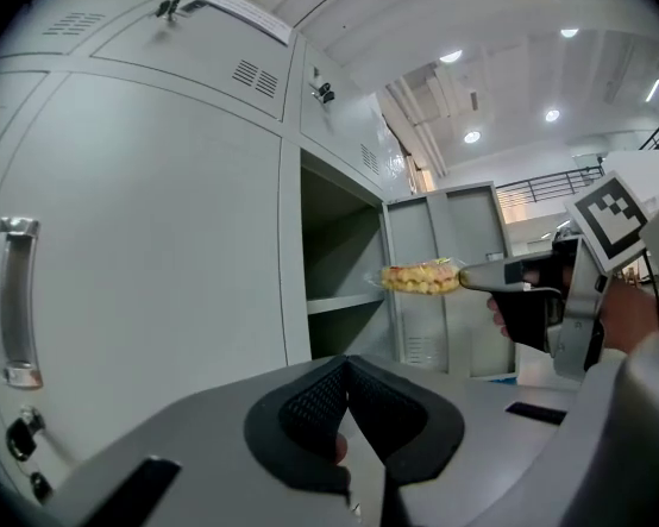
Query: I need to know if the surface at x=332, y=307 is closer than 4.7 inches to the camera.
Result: Nope.
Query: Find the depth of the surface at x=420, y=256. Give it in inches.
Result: 13.9 inches.
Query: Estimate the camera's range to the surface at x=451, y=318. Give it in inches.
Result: 11.9 inches.
